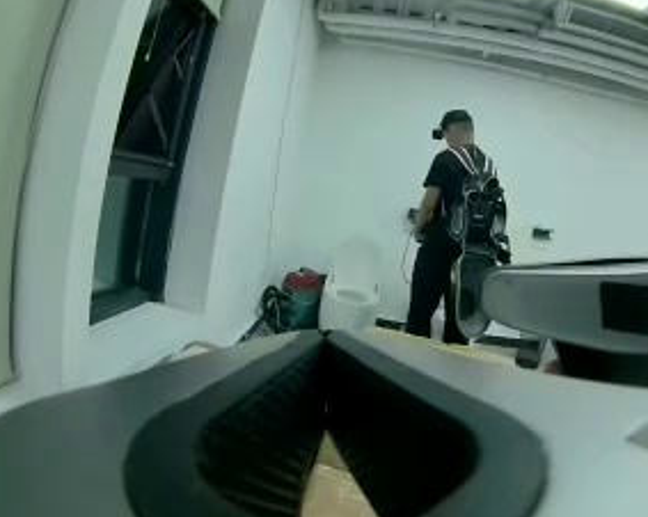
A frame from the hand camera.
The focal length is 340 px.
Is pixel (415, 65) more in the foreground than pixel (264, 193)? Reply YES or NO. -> NO
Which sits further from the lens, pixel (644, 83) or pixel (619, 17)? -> pixel (644, 83)
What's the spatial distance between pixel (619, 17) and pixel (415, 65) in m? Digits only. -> 1.75
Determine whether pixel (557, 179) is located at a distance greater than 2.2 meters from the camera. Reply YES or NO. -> YES
